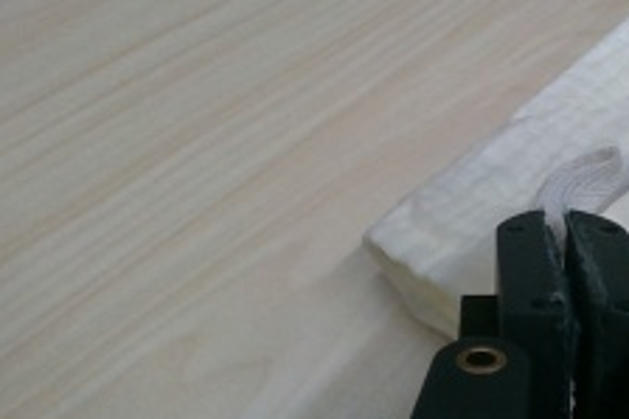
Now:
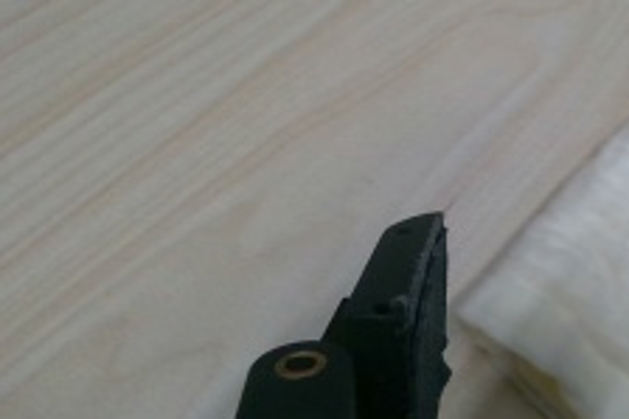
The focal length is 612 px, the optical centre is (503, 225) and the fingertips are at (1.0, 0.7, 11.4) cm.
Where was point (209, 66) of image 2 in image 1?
[270, 129]
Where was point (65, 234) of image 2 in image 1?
[149, 265]
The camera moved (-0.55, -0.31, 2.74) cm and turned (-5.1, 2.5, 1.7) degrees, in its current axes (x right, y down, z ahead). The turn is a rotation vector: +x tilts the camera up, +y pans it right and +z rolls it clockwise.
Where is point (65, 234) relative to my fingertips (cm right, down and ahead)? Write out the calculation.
In image 1: (149, 265)
Lens distortion: small
With the camera's turn undone = (149, 265) rotated by (5.1, -2.5, -1.7) degrees = (114, 222)
Shift in x = 114 - 65 = 49 px
Pixels from centre = 114 - 503 = -389 px
Depth = (focal length × move right - pixels from centre × move ahead) / shift = (612 × (-0.55) - (-389) × 2.74) / 49 = (-336.6 - (-1065.86)) / 49 = 729.26 / 49 = 14.9 cm
Right of the camera = (x - centre x) × depth / focal length = (65 - 503) × 14.9 / 612 = -10.7 cm
Down from the camera = (y - centre y) × depth / focal length = (234 - 225) × 14.9 / 612 = 0.2 cm
From the fingertips = (right, down, depth) - fingertips = (-10.7, 0.2, 14.9) - (1.0, 0.7, 11.4) = (-11.7, -0.5, 3.5) cm
Would the fingertips close on that exact spot? no
